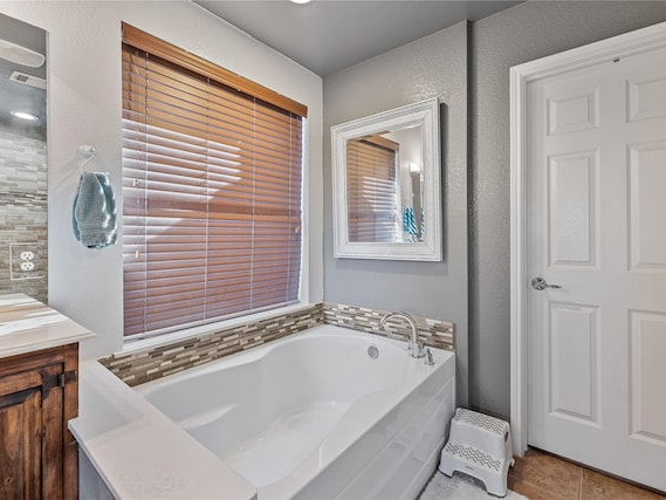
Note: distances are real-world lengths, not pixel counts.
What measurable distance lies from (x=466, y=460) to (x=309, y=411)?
0.91 meters

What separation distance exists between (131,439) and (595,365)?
2030 millimetres

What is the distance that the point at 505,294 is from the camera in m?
1.81

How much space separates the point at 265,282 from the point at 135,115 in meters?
1.17

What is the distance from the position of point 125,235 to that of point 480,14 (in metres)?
2.23

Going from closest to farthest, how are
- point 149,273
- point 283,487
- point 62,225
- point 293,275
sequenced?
point 283,487 → point 62,225 → point 149,273 → point 293,275

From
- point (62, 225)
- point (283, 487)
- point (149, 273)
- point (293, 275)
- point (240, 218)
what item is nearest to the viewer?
point (283, 487)

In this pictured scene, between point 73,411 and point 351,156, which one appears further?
point 351,156

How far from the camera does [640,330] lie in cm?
150

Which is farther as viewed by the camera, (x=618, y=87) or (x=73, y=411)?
(x=618, y=87)

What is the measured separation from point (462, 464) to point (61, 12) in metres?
2.67

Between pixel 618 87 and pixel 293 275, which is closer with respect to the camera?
pixel 618 87

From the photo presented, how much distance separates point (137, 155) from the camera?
1640 mm

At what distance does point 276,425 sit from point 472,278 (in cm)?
142

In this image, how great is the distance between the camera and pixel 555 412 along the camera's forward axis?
68.3 inches

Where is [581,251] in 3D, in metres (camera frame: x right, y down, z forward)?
(1.30, 0.01, 1.65)

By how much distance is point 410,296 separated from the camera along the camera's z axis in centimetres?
212

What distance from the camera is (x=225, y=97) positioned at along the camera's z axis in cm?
197

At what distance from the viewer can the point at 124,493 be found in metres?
0.76

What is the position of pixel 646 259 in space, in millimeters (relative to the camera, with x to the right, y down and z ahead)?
(1486, 44, 1476)

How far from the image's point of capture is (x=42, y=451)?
3.06 feet

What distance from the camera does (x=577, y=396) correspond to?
1.66m

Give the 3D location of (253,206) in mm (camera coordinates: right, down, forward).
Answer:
(-505, -279, 2138)
